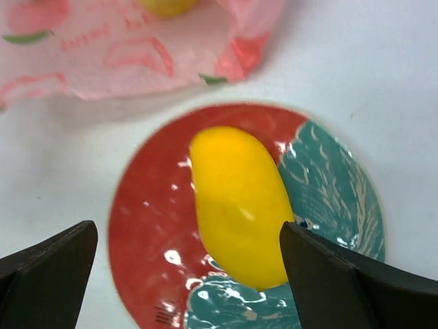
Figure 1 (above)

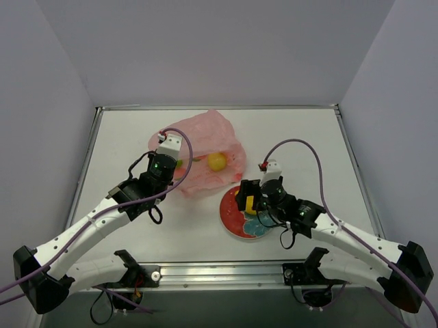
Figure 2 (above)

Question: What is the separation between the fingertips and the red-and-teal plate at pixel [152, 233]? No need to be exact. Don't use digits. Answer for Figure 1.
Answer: One hundred thirteen millimetres

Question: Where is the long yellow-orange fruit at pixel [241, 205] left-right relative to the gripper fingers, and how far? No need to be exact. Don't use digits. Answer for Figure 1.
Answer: Right thirty-seven millimetres

